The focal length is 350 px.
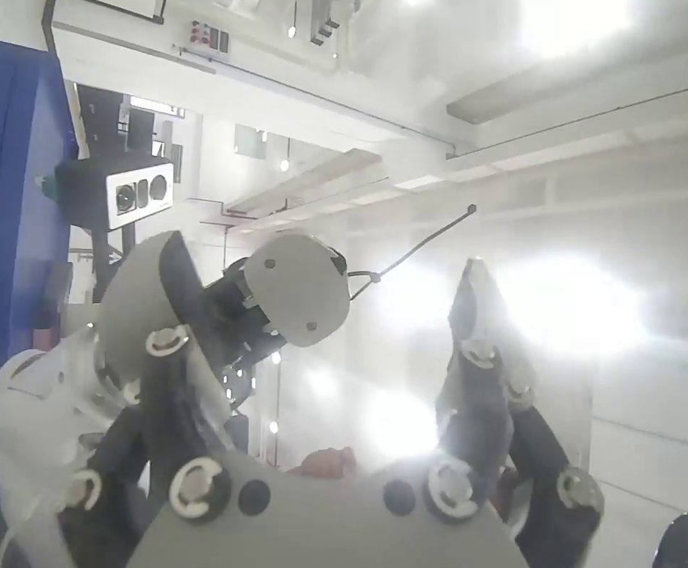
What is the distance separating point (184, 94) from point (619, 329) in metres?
7.635

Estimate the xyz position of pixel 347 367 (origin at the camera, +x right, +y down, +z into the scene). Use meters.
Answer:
(0.089, 2.067, 8.736)

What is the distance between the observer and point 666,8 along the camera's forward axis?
12.654 ft

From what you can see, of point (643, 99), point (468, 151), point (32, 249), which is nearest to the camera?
point (32, 249)

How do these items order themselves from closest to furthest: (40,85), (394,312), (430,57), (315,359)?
(40,85) < (430,57) < (394,312) < (315,359)

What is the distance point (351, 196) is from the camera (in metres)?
7.679

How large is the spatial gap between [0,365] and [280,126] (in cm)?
564.2

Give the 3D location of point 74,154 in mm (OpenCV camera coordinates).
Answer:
(-630, -300, 738)

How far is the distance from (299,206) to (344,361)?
404.6 centimetres

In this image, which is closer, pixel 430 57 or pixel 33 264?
pixel 33 264

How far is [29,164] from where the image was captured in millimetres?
438

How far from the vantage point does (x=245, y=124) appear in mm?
5266

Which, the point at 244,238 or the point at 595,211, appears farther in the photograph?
the point at 244,238

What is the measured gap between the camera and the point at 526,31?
4736 millimetres

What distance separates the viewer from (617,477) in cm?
554.7

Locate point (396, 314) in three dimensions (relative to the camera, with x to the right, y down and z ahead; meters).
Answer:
(1.217, 0.691, 8.101)

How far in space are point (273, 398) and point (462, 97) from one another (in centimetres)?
870.0

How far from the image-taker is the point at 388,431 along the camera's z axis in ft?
26.498

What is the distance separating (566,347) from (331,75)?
6241 millimetres

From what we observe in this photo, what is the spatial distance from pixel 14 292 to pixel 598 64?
7159mm

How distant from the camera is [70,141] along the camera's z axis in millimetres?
692

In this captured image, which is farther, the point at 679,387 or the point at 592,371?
the point at 592,371

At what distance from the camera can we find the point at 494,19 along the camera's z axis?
183.42 inches
